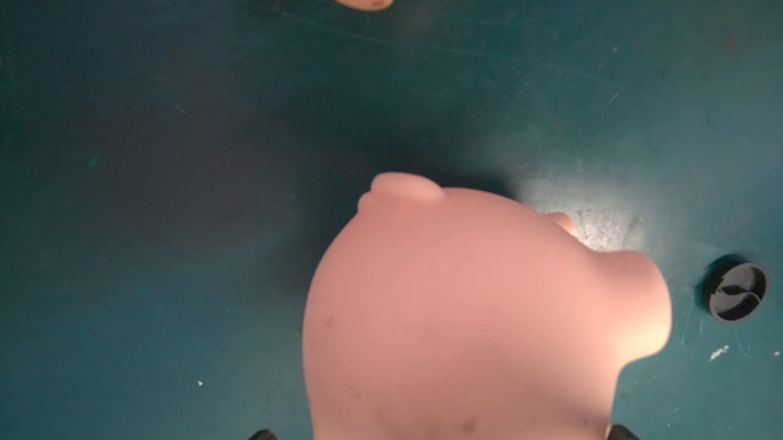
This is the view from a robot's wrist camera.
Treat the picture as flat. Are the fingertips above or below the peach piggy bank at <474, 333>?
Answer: below
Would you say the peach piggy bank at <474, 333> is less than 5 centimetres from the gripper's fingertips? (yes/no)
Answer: yes
